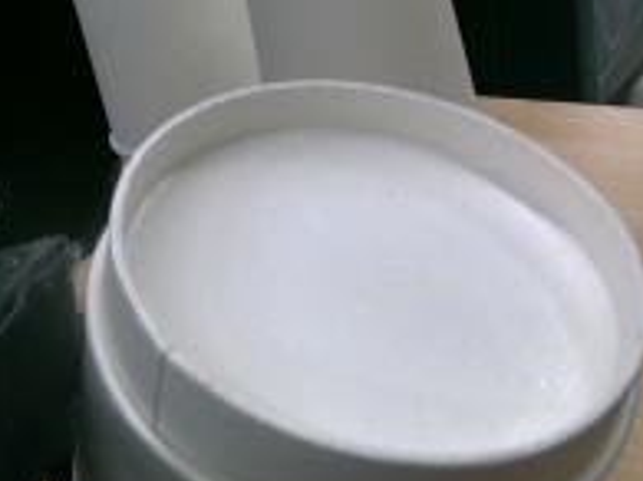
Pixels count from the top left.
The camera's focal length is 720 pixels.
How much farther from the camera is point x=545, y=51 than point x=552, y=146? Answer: My estimate is 1.0 metres.
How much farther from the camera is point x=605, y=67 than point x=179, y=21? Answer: My estimate is 1.5 metres.
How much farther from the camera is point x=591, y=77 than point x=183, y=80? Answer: My estimate is 1.4 metres.
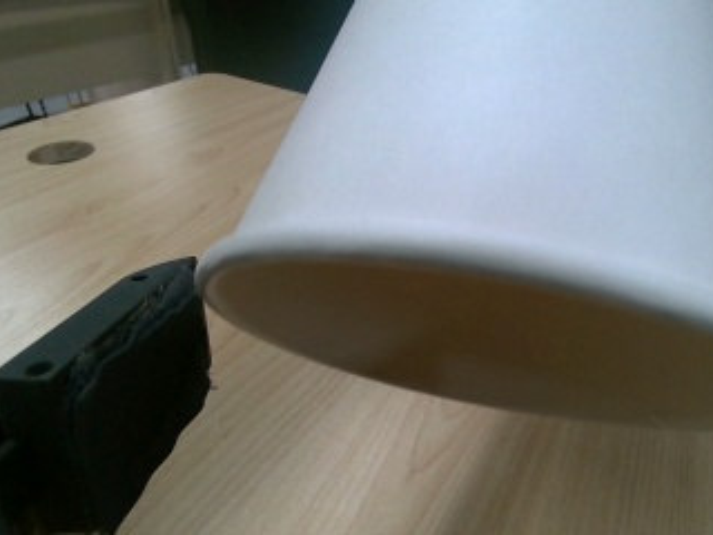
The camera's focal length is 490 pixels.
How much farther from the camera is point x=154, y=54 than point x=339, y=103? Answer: My estimate is 1.6 metres.
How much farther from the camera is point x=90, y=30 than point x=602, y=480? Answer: My estimate is 1.3 metres.
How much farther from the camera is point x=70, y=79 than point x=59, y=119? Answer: My estimate is 1.0 metres.
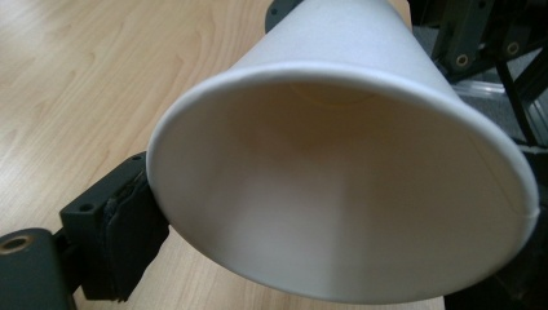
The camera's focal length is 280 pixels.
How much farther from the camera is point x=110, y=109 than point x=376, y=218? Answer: My estimate is 0.2 metres.
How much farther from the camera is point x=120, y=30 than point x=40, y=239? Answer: My estimate is 0.3 metres.
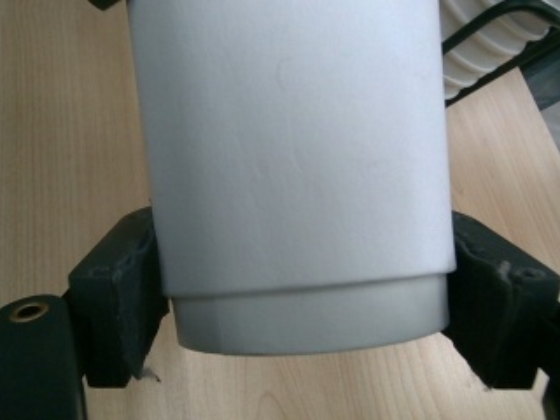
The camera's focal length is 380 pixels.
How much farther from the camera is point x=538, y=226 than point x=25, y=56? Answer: My estimate is 0.2 metres.
